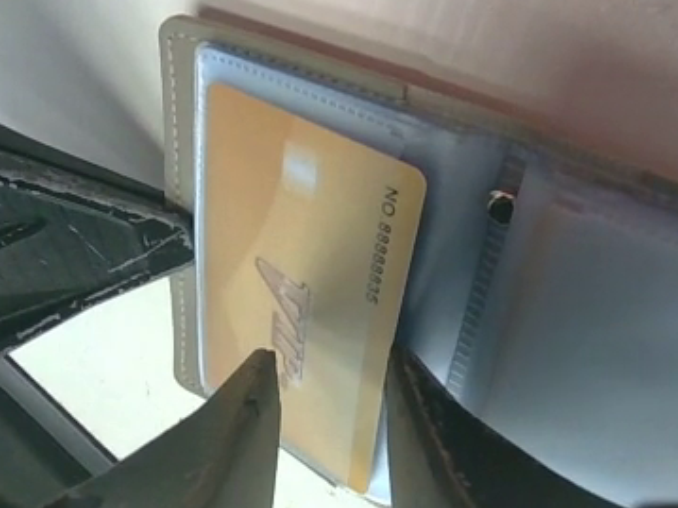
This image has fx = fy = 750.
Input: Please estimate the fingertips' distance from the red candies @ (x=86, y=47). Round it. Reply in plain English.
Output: The camera can't see the red candies from here.
Input: Which way should I jog the tool to line it up with the blue-grey fold-open card holder @ (x=677, y=344), left or right? Reply in plain English.
Output: The side of the gripper that the blue-grey fold-open card holder @ (x=677, y=344) is on is the right.
